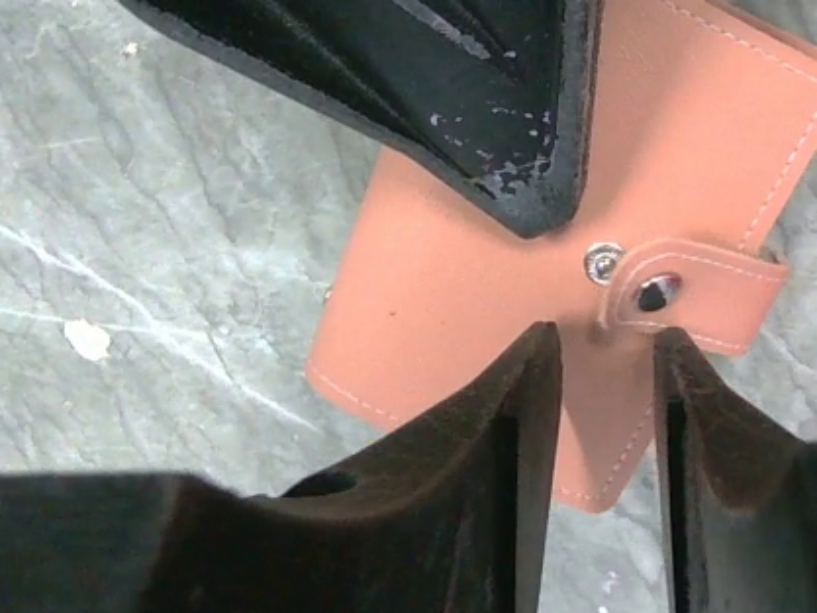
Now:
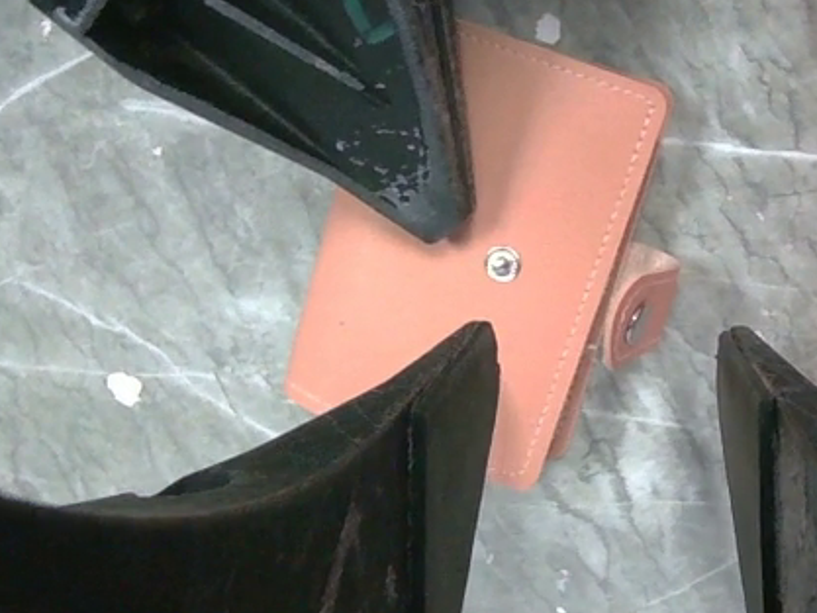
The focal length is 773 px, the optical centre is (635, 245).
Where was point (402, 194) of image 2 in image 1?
[506, 185]
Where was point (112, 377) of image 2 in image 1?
[71, 325]
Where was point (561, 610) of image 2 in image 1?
[603, 609]
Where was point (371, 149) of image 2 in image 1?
[477, 129]
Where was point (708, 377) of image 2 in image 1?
[807, 391]
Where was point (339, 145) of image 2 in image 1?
[434, 119]
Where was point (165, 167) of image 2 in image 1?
[141, 70]
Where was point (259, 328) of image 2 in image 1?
[267, 286]
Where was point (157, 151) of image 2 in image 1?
[131, 48]
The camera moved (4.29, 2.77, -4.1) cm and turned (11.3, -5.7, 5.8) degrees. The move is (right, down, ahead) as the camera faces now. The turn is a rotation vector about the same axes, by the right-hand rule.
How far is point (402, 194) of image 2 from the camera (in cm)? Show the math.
In image 1: (506, 185)
Lens distortion: small
With the camera's turn undone = (506, 185) rotated by (-11.3, 5.7, -5.8) degrees = (586, 347)
Shift in x = 586 - 402 = 184 px
Pixels from centre = 586 - 635 = -49 px
Depth = (focal length × move right - pixels from centre × move ahead) / shift = (773 × 4.29 - (-49) × (-4.1)) / 184 = (3316.17 - 200.9) / 184 = 3115.27 / 184 = 16.9 cm
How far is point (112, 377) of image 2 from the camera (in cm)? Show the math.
In image 1: (71, 325)
Lens distortion: too large to triangulate
Estimated depth ≈ 22.1 cm
